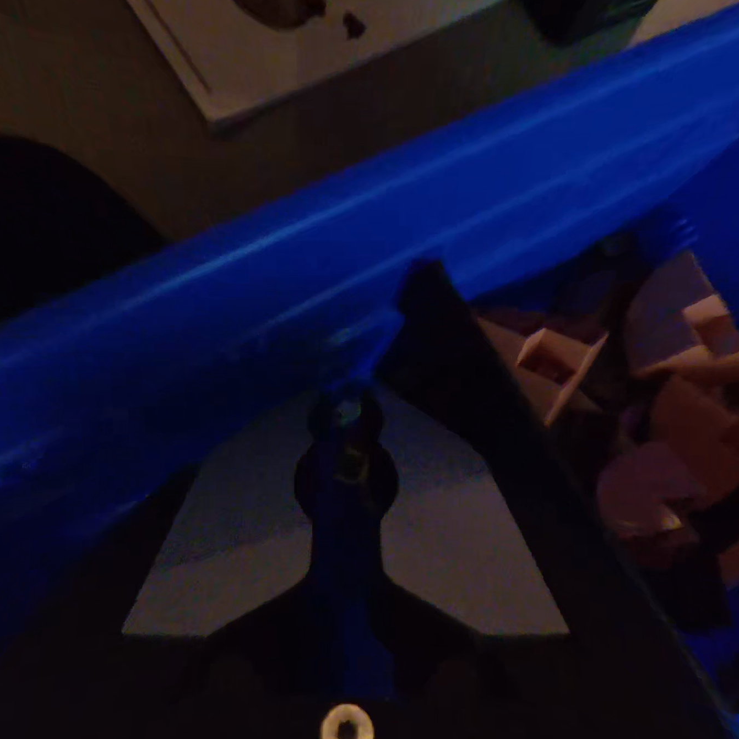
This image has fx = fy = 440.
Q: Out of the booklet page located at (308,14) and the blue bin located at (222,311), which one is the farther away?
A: the booklet page
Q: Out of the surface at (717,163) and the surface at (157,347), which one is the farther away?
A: the surface at (717,163)
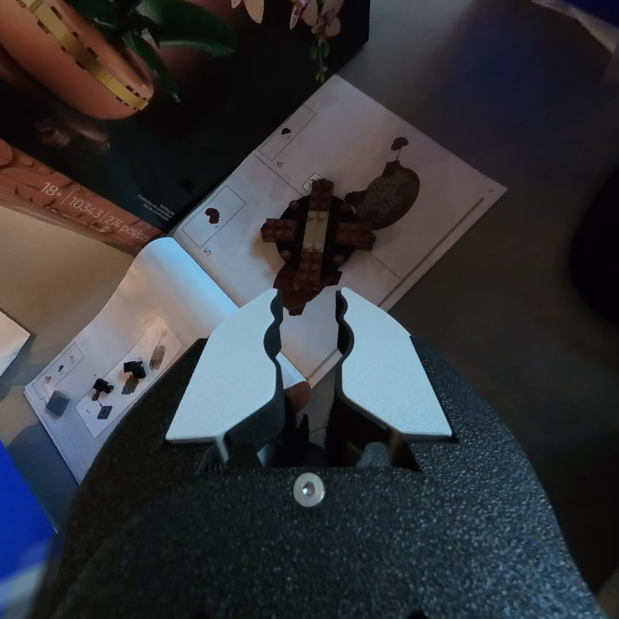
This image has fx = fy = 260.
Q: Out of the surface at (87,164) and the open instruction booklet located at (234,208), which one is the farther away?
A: the open instruction booklet located at (234,208)
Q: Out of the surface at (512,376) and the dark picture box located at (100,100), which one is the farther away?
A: the surface at (512,376)
